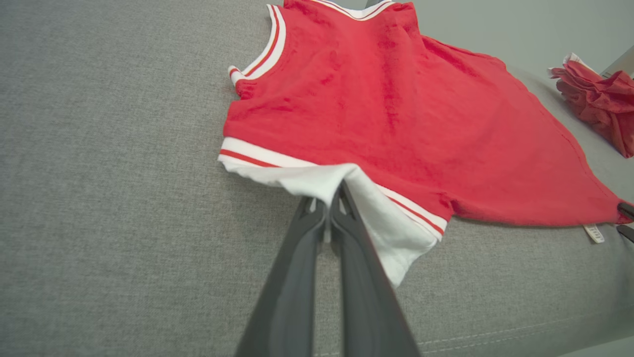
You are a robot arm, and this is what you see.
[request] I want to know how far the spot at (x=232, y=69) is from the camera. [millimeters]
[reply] 177 millimeters.
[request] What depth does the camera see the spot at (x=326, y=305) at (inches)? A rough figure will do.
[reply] 5 inches.
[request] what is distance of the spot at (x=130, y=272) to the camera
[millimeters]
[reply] 117 millimeters.
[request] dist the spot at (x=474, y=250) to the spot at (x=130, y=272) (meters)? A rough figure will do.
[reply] 0.22 meters.
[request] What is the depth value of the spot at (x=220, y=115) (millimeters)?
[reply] 172 millimeters.
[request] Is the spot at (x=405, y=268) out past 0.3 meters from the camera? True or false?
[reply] False.
